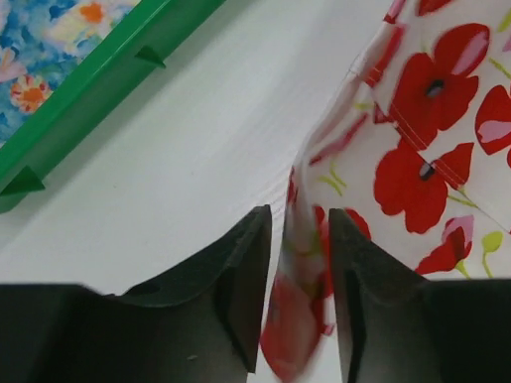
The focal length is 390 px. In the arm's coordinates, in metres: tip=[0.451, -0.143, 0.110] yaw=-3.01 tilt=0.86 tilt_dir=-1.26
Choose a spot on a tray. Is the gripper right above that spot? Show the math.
Tray: at (57, 99)
Where the gripper would land: (330, 194)
Error right in the picture ~ -0.133 m
Error up in the picture ~ 0.053 m
Picture right, in the arm's axes = (cos(yaw), sin(yaw)) = (cos(-3.01), sin(-3.01)) = (-0.991, -0.131)
Picture up, in the arm's axes = (-sin(yaw), cos(yaw)) = (0.131, -0.991)
Move = error right * picture right + error up * picture up = -0.133 * (-0.991, -0.131) + 0.053 * (0.131, -0.991) = (0.139, -0.035) m
New position = tip + move = (0.451, -0.143) + (0.139, -0.035) = (0.590, -0.178) m
Length of the move = sqrt(0.139**2 + (-0.035)**2) = 0.143 m
Lined up (within 0.02 m)? 0.143 >= 0.02, so no
